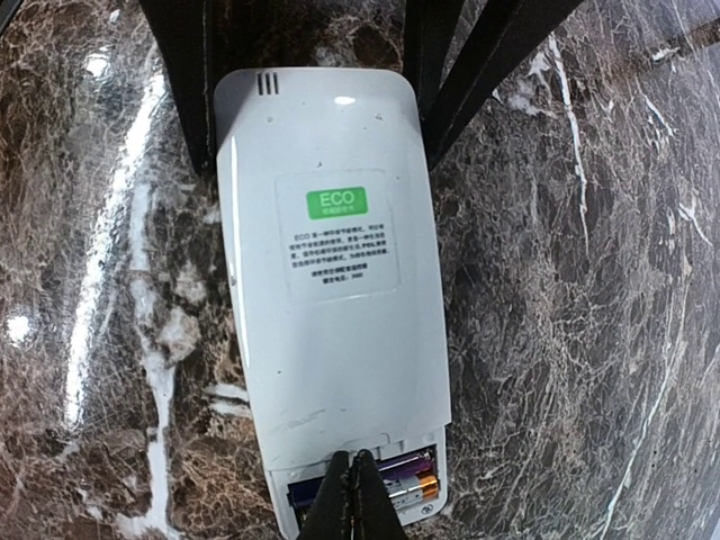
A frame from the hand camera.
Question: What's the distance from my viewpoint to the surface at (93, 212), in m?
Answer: 0.089 m

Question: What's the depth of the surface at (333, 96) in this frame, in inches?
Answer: 3.6 in

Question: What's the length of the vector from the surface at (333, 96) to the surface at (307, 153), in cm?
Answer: 1.7 cm

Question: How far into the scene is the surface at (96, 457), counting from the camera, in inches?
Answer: 3.4 in

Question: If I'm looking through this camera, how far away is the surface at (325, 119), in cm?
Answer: 9.1 cm

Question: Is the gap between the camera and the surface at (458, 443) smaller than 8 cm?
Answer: No

